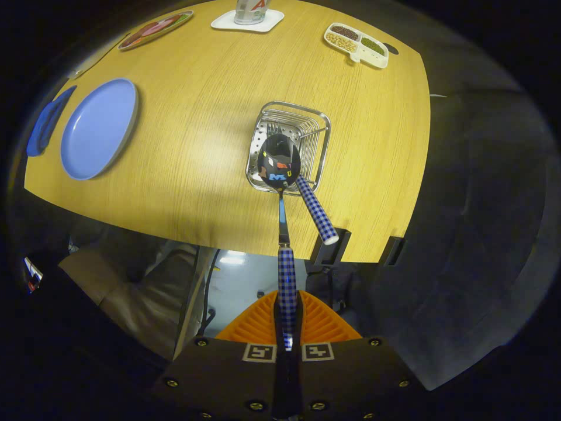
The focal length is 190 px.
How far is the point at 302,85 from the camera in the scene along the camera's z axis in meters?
0.252

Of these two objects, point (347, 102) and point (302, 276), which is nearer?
point (347, 102)

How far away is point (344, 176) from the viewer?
30.7 centimetres

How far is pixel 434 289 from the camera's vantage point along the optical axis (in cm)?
39.7

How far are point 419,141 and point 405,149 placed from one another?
6.1 cm

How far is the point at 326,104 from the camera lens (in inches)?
10.57

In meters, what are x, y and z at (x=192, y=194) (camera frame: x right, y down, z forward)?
(-0.133, -0.029, 0.268)

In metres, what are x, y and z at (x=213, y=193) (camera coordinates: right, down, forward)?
(-0.101, -0.029, 0.274)

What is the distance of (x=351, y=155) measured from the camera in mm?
300

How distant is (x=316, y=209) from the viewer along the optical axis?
0.183 m

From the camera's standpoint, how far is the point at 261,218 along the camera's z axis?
29.9 centimetres

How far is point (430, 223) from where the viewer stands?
39.6cm

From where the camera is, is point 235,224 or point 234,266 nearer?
point 235,224

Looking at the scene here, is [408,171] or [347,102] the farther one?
[408,171]

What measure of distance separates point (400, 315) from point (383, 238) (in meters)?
0.403

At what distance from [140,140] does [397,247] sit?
0.547 m

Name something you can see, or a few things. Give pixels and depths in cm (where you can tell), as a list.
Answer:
- wire cutlery holder (316, 125)
- blue plate (100, 128)
- spoon (279, 185): 17.3 cm
- fork (316, 210): 18.2 cm
- patterned dish (155, 30)
- white coaster (270, 21)

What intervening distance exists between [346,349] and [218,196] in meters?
0.268
